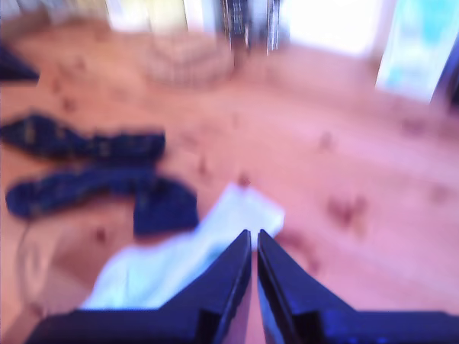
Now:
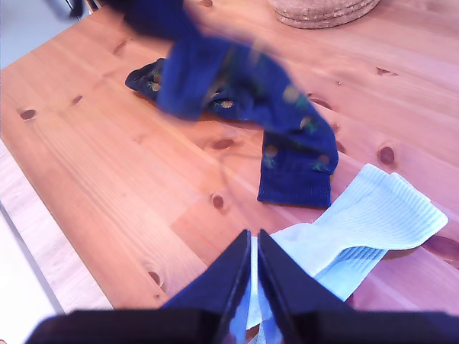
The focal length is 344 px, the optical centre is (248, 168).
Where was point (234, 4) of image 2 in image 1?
[107, 67]
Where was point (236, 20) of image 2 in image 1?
[110, 81]
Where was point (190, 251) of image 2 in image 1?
[74, 285]
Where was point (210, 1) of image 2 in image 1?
[83, 65]
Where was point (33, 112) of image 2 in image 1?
out of view
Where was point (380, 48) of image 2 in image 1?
[233, 106]
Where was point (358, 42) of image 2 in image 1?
[217, 101]
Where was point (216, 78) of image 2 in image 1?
moved
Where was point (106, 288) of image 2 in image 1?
out of view
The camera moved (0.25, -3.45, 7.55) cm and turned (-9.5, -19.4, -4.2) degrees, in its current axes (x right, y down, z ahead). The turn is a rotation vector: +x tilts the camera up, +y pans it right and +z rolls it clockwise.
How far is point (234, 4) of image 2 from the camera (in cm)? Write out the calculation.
In image 1: (107, 67)
Lens distortion: small
Corrected for the turn = (107, 67) rotated by (9.5, 19.4, 4.2) degrees = (236, 5)
Parallax in x = 236 - 234 = 2 px, too small to triangulate
Estimated depth ~ 63.2 cm
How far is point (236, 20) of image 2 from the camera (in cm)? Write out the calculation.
In image 1: (110, 81)
Lens distortion: small
Corrected for the turn = (110, 81) rotated by (9.5, 19.4, 4.2) degrees = (238, 20)
Parallax in x = 238 - 236 = 2 px, too small to triangulate
Estimated depth ~ 59.6 cm
